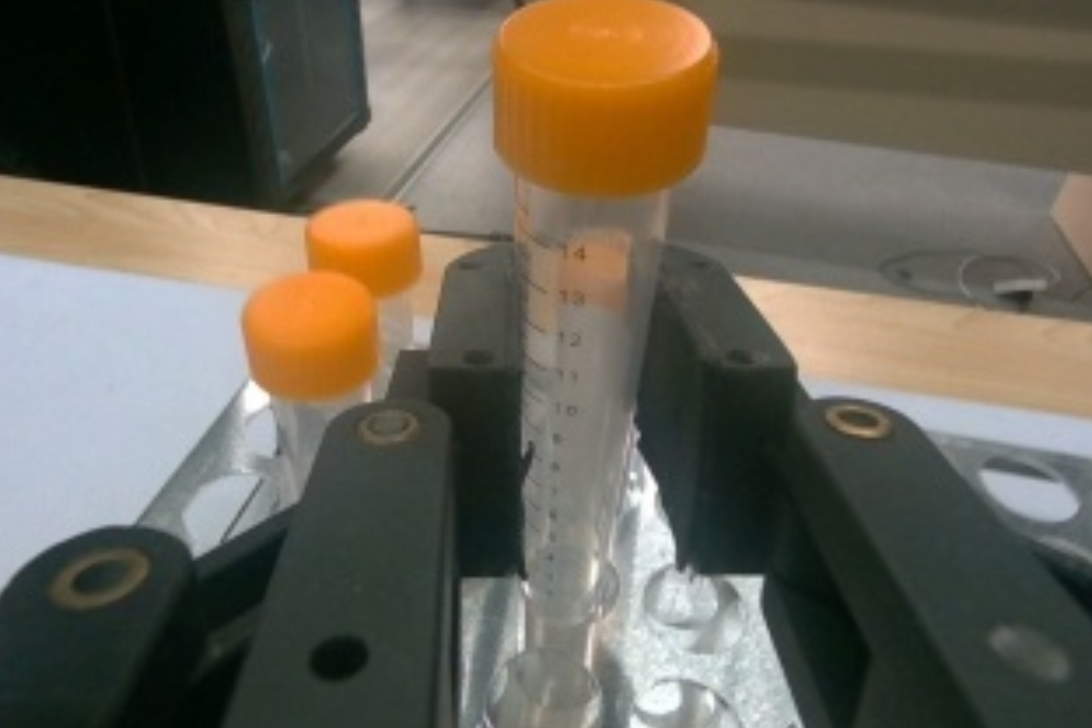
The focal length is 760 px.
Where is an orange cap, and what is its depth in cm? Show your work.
Pixel: (603, 57)
Edges: (495, 94), (712, 94)
Size in the image = 712 - 495 = 217 px
Physical size: about 1.8 cm
Depth = focal length * physical size / size in the image = 760 * 1.8 / 217 = 6.3 cm
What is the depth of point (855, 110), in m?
1.318
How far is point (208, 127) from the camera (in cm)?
140.4
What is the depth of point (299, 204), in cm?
174.2
